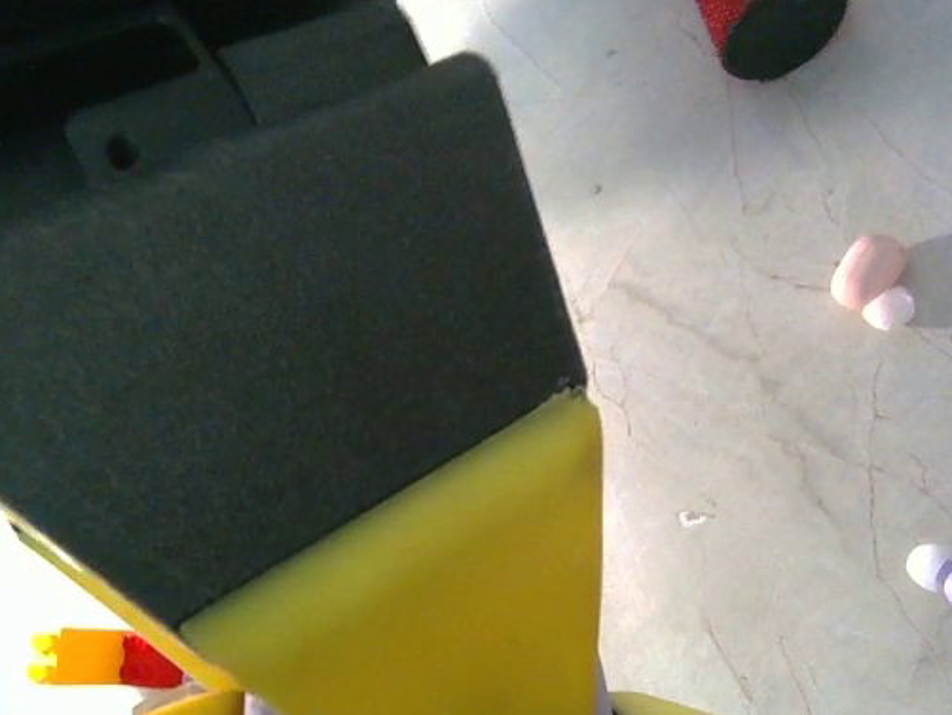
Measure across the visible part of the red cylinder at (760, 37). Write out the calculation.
Real size: about 3.9 cm
Edges: (710, 37), (831, 37)
Apparent size = 831 - 710 = 121 px
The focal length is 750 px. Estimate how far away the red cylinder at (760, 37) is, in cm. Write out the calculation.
Distance = focal length * real size / apparent size = 750 * 3.9 / 121 = 24.2 cm
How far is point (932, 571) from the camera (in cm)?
18.8
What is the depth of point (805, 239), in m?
0.234
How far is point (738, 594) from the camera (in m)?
0.226
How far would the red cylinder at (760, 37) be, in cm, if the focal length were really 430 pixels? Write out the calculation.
Distance = focal length * real size / apparent size = 430 * 3.9 / 121 = 13.9 cm
